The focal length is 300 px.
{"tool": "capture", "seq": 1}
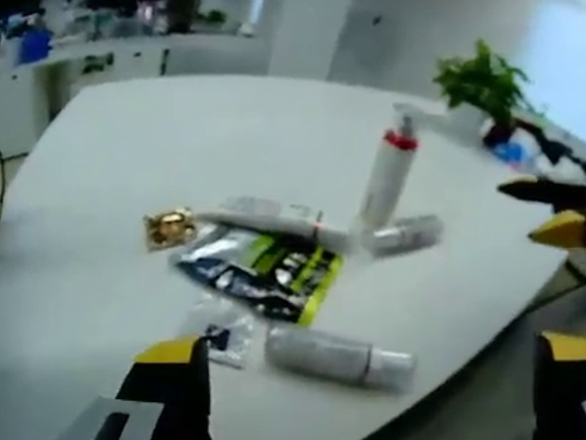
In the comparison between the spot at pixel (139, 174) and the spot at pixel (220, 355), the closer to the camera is the spot at pixel (220, 355).
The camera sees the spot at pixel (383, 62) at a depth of 275 centimetres.
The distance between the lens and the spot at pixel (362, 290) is 31 centimetres.
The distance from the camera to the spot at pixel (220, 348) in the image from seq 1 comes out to 23 centimetres.
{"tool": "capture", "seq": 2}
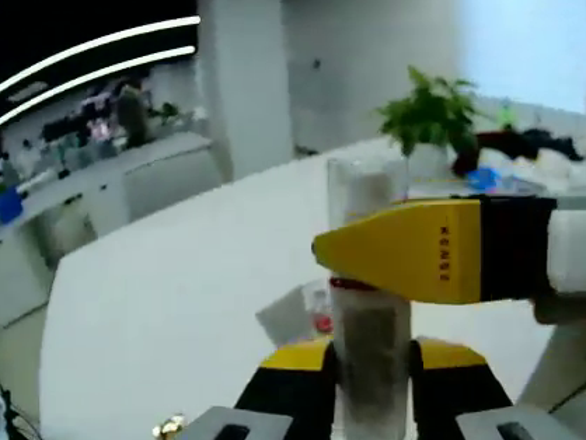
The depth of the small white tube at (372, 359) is 9 centimetres.
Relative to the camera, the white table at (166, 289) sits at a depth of 65 centimetres.
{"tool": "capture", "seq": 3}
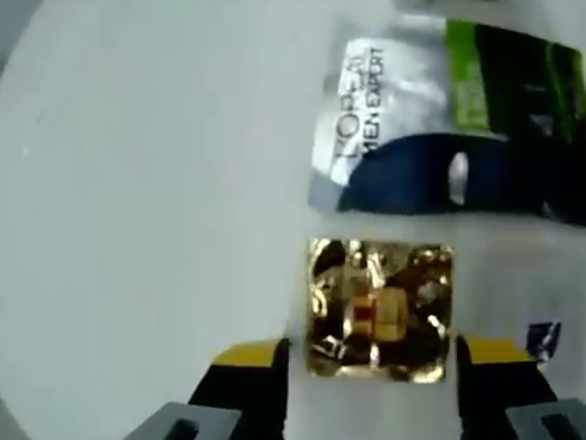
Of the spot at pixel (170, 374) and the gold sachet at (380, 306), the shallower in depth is the gold sachet at (380, 306).
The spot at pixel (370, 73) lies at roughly 13 centimetres from the camera.
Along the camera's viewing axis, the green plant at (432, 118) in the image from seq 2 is 85 centimetres out.
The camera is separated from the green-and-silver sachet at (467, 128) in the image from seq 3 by 11 centimetres.
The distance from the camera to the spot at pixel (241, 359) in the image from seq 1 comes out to 23 centimetres.
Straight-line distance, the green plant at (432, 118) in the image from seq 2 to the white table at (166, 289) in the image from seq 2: 92 centimetres.
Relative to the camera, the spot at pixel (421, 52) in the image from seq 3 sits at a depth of 13 centimetres.
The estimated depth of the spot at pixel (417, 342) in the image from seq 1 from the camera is 25 centimetres.
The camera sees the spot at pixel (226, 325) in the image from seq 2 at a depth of 52 centimetres.
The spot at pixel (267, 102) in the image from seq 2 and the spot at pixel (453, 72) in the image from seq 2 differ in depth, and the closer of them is the spot at pixel (453, 72) in the image from seq 2.
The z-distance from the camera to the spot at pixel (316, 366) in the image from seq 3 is 12 centimetres.
